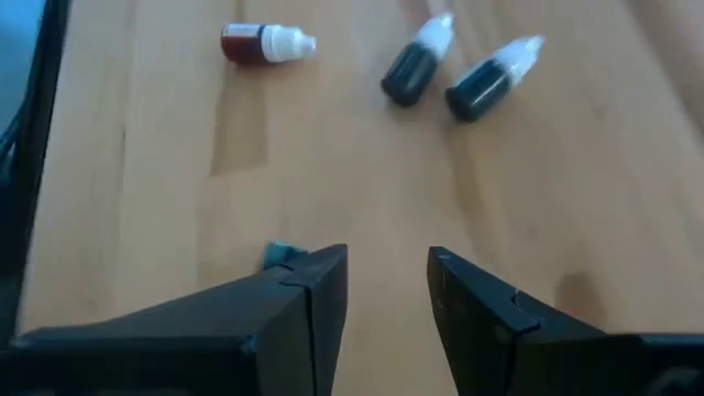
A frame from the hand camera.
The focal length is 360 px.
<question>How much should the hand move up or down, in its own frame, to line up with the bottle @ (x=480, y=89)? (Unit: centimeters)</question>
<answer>The up/down move of the end effector in its own frame that lines it up with the bottle @ (x=480, y=89) is 4.6 cm up.</answer>
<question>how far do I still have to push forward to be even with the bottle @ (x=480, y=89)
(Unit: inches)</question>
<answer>Close to 2.5 in.</answer>
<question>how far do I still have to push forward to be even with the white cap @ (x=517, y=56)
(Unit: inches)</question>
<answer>Close to 2.8 in.</answer>
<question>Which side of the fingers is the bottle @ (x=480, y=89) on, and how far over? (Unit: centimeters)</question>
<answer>Approximately 4.1 cm to the right.</answer>
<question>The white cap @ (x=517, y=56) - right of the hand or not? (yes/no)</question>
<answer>yes</answer>
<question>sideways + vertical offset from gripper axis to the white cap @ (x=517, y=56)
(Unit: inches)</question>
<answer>Move the gripper 2.3 in to the right and 2.3 in up.</answer>
